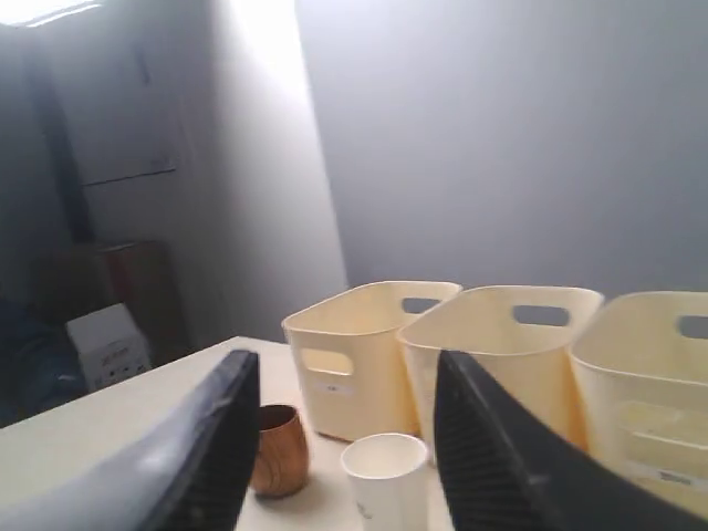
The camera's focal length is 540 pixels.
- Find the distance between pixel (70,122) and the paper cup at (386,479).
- around 2.424 m
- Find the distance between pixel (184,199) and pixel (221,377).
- around 1.922 m
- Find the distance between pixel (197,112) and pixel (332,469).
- around 1.395 m
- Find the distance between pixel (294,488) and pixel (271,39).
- around 1.175 m
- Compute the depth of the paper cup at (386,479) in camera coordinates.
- around 0.430 m
